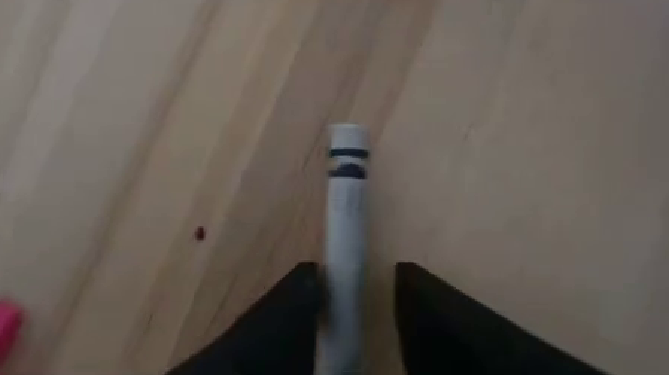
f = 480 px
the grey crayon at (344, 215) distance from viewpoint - 11 centimetres
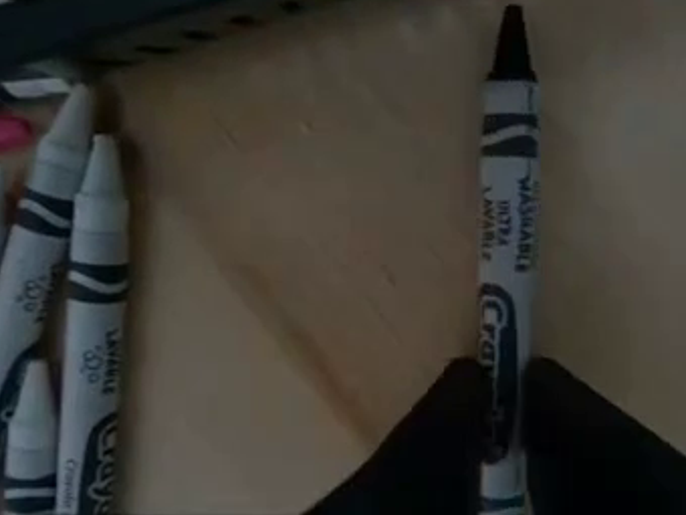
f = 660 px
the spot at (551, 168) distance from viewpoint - 10 centimetres
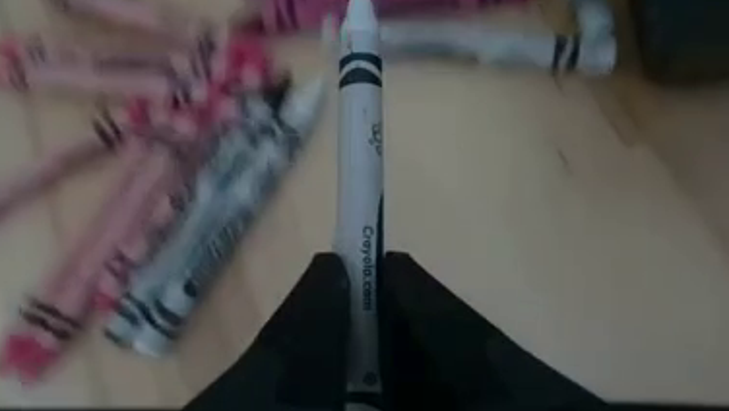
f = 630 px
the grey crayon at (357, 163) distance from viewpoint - 11 centimetres
